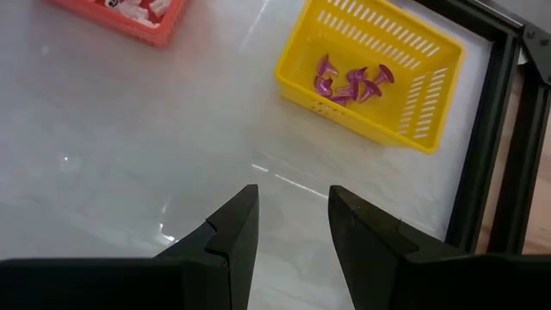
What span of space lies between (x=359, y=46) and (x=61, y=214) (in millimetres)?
318

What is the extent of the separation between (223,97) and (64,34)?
150 millimetres

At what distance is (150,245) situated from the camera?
23.8 cm

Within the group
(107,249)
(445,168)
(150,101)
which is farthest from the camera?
(445,168)

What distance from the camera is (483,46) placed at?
1.099 feet

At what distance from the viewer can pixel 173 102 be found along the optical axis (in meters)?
0.257

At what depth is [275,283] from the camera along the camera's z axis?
0.834 feet

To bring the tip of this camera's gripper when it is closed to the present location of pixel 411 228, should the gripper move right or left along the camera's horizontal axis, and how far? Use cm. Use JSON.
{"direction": "right", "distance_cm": 2.5}

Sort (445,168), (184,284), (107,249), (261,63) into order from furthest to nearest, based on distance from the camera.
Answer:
(445,168) > (261,63) > (107,249) > (184,284)

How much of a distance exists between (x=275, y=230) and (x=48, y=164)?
201mm

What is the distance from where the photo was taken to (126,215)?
23.8cm

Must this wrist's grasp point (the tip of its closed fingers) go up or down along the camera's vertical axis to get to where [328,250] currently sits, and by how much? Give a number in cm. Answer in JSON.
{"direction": "down", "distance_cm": 7.3}

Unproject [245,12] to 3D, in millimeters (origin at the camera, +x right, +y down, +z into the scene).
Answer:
(-29, -143, 282)

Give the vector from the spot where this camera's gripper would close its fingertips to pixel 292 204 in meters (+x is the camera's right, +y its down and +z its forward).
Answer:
(0.006, 0.029, 0.157)

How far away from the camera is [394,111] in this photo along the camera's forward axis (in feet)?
0.973

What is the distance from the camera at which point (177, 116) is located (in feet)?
0.841

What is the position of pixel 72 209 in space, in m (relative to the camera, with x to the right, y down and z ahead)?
(-0.167, 0.046, 0.231)

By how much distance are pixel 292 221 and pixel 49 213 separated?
20.4 centimetres

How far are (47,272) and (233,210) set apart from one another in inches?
2.01

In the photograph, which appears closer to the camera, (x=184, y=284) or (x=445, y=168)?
(x=184, y=284)

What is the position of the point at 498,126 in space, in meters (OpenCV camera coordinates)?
(0.244, -0.031, 0.305)

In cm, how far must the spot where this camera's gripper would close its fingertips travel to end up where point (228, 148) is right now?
16.3

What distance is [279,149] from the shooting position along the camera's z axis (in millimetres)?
271

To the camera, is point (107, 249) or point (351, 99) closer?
point (107, 249)

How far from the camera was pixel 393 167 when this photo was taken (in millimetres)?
292

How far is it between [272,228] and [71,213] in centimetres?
16.9

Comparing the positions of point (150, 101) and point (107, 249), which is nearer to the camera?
point (107, 249)
